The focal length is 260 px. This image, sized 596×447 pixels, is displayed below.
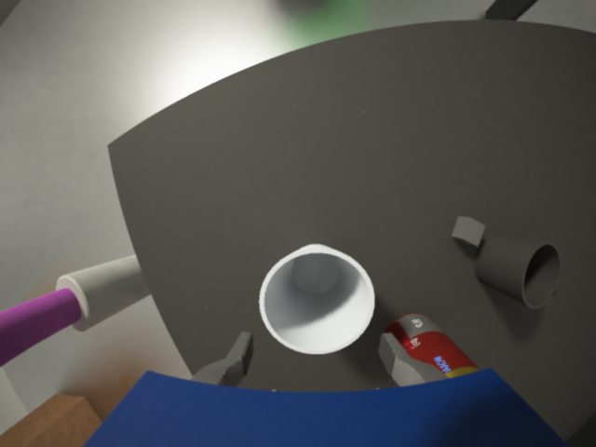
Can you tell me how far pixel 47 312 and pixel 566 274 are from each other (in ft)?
2.410

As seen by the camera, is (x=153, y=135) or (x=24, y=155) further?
(x=24, y=155)

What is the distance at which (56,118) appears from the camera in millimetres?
1112

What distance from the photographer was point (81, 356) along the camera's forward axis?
1.209 meters

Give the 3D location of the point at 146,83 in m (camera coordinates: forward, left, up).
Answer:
(1.061, 0.788, 0.730)

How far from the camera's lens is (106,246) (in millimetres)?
1129

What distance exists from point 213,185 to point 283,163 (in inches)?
3.08

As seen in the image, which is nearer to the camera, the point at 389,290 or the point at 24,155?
the point at 389,290

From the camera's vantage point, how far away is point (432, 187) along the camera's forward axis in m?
0.252

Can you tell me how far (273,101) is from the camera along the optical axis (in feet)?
0.841

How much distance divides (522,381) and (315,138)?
497mm

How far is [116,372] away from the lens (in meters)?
1.189

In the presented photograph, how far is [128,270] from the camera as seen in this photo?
15.34 inches

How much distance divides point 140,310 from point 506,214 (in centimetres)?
147.6

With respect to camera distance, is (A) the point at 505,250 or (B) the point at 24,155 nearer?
(A) the point at 505,250

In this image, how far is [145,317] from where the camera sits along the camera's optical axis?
1.139 m

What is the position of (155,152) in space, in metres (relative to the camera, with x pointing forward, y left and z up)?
(0.268, 0.169, 0.084)
